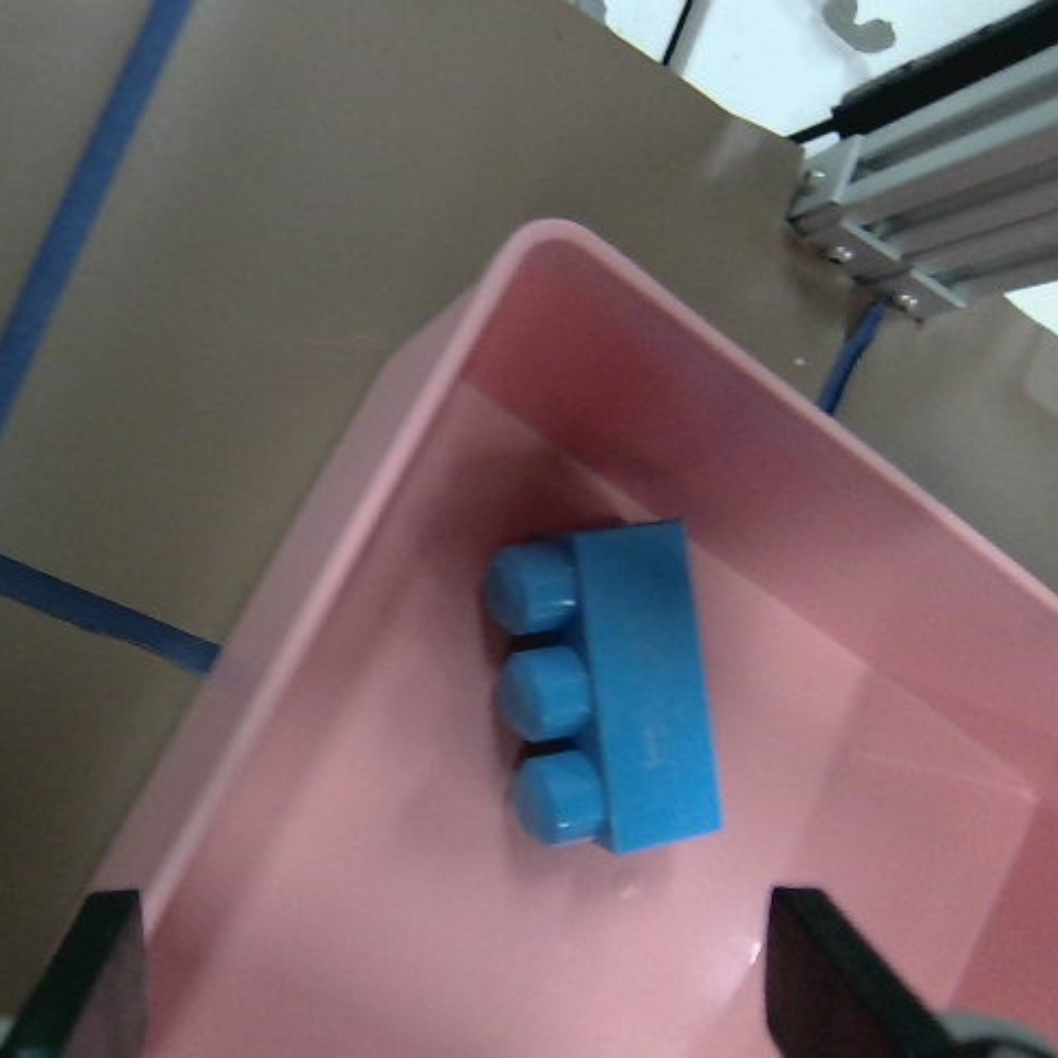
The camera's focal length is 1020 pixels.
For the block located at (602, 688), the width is 6.4 centimeters.
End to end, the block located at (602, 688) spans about 9.7 centimeters.
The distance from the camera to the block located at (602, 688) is 30.7 centimeters.
